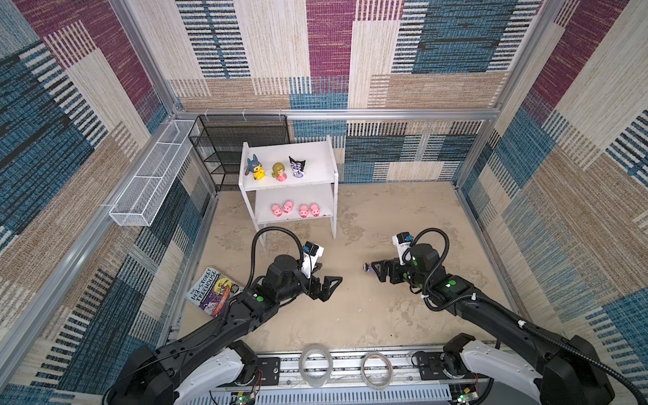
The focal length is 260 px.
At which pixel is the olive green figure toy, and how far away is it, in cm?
(278, 168), 75.2 cm
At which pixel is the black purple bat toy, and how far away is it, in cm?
(297, 166), 74.6 cm
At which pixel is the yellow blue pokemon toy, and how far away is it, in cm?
(254, 167), 75.0 cm
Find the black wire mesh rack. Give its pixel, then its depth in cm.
(220, 139), 106.4 cm
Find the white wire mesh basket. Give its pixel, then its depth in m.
(138, 204), 0.717 m
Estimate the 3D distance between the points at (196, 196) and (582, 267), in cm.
134.1
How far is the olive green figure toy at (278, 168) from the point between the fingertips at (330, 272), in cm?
34.9
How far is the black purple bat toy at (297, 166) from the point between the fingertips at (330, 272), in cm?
33.1
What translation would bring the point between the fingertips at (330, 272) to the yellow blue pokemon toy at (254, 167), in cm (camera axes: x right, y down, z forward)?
-22.4, -31.5, -2.9
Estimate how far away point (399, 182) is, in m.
1.269
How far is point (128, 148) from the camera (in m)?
0.747
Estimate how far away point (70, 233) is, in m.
0.567
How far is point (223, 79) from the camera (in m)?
0.870
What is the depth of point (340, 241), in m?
1.035
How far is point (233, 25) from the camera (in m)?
0.748
